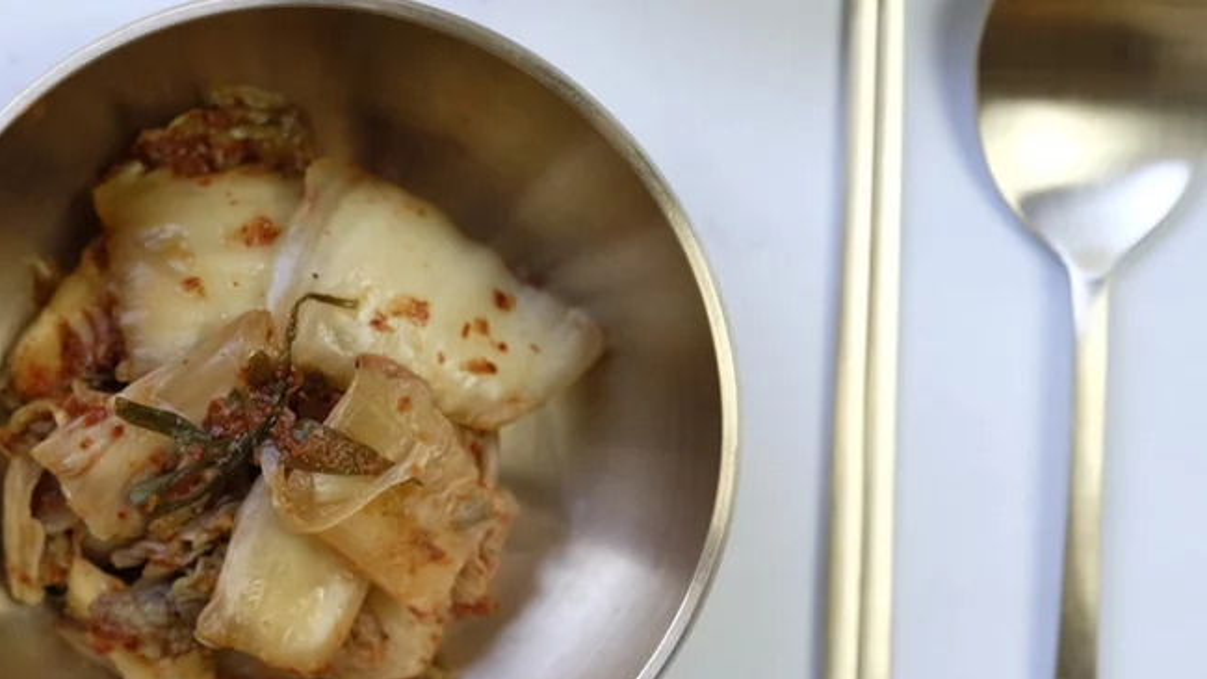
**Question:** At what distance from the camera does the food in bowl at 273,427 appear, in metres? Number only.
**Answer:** 0.316

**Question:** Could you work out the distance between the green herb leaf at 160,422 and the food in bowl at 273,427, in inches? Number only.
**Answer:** 0.7

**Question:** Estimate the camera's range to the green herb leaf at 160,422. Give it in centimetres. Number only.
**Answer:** 31.0

